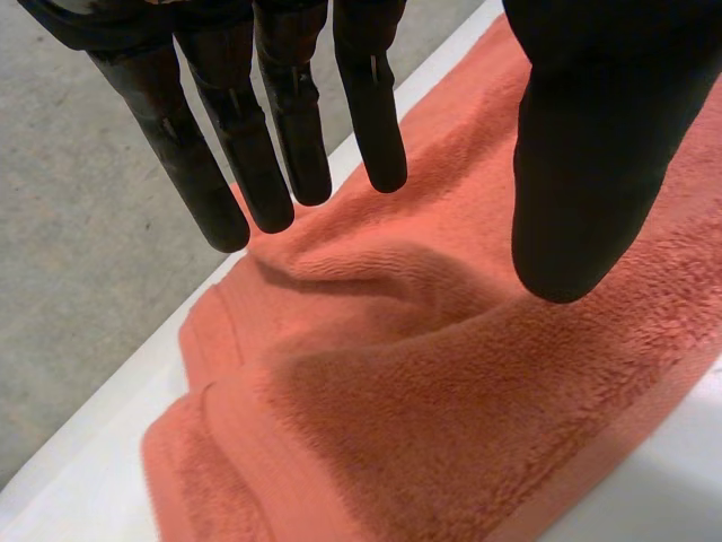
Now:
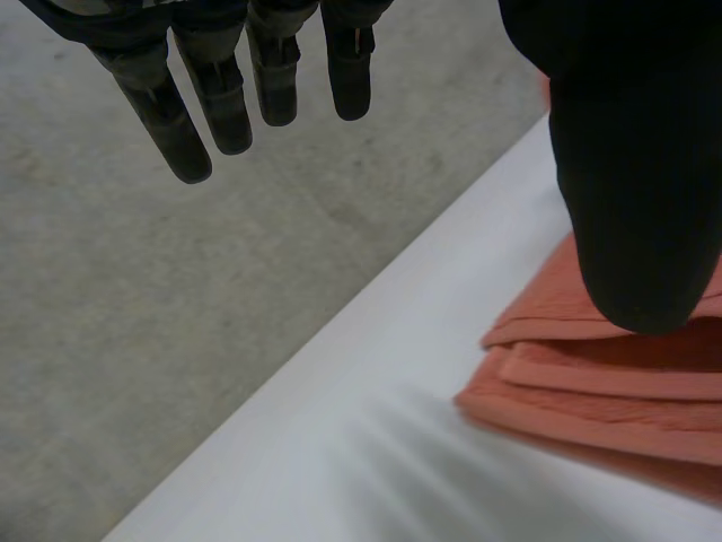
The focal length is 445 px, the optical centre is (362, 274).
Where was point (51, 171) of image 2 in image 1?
out of view
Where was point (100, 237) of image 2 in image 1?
out of view
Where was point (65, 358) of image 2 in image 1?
out of view
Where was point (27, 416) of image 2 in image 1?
out of view
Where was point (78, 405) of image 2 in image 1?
out of view
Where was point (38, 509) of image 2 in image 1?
out of view
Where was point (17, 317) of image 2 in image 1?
out of view
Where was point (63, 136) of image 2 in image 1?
out of view
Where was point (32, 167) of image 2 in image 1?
out of view
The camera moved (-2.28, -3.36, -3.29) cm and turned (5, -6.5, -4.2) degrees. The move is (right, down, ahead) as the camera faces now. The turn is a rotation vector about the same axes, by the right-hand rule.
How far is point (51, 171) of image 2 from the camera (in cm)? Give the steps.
Match in image 1: out of view, so can't triangulate
Depth ≈ 53.7 cm
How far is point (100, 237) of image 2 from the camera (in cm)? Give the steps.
Match in image 1: out of view, so can't triangulate
Depth ≈ 56.2 cm
